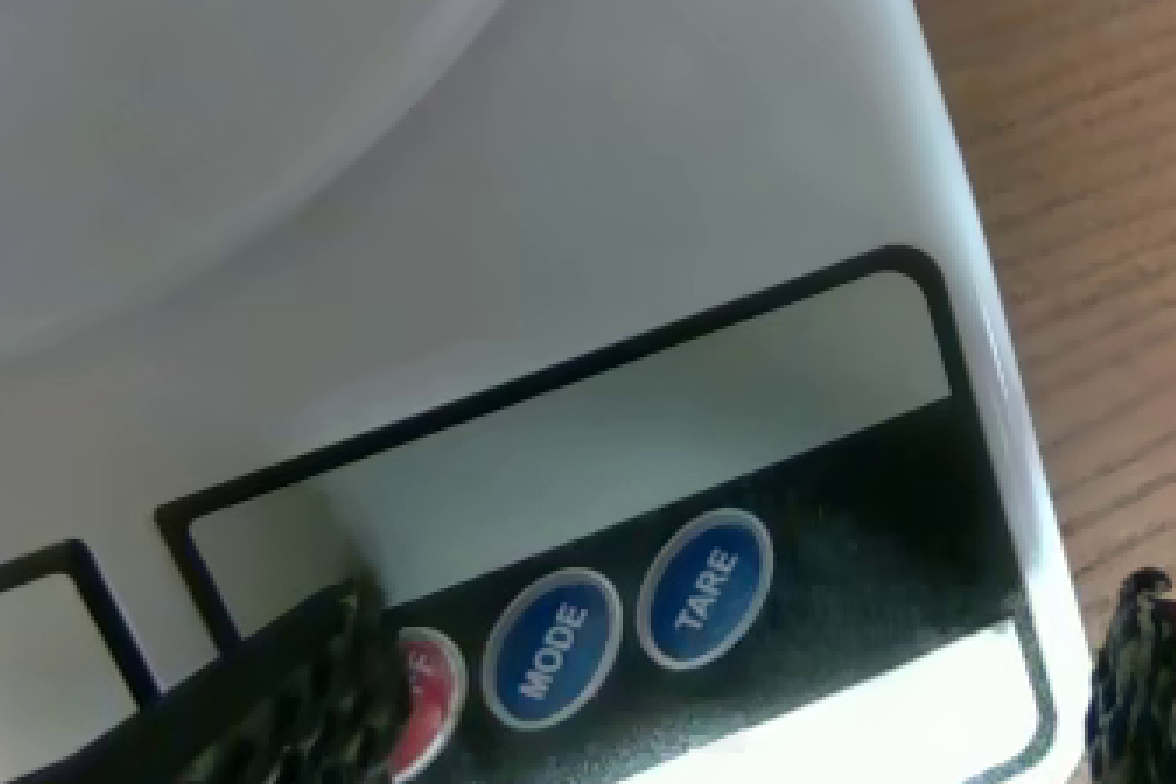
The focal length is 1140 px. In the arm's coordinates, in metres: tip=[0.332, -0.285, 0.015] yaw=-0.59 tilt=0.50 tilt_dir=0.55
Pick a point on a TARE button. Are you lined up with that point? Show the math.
TARE button: pixel (705, 586)
Spot straight below the gripper: (726, 640)
Error right in the picture ≈ -0.002 m
Error up in the picture ≈ 0.005 m
Picture right, in the arm's axes = (cos(yaw), sin(yaw)) = (cos(-0.59), sin(-0.59)) = (0.831, -0.556)
Picture up, in the arm's axes = (-sin(yaw), cos(yaw)) = (0.556, 0.831)
Move = error right × picture right + error up × picture up = -0.002 × (0.831, -0.556) + 0.005 × (0.556, 0.831) = (0.001, 0.005) m
Target = tip + move = (0.332, -0.285) + (0.001, 0.005) = (0.333, -0.280) m
Distance to move = √(0.001² + 0.005²) = 0.005 m
Lined up (within 0.02 m)? 0.005 < 0.02, so yes
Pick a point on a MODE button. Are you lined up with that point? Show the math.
MODE button: pixel (554, 652)
Spot straight below the gripper: (726, 640)
Error right in the picture ≈ -0.015 m
Error up in the picture ≈ -0.001 m
Picture right, in the arm's axes = (cos(yaw), sin(yaw)) = (cos(-0.59), sin(-0.59)) = (0.831, -0.556)
Picture up, in the arm's axes = (-sin(yaw), cos(yaw)) = (0.556, 0.831)
Move = error right × picture right + error up × picture up = -0.015 × (0.831, -0.556) + (-0.001) × (0.556, 0.831) = (-0.013, 0.008) m
Target = tip + move = (0.332, -0.285) + (-0.013, 0.008) = (0.319, -0.277) m
Distance to move = √((-0.013)² + 0.008²) = 0.015 m
Lined up (within 0.02 m)? 0.015 < 0.02, so yes
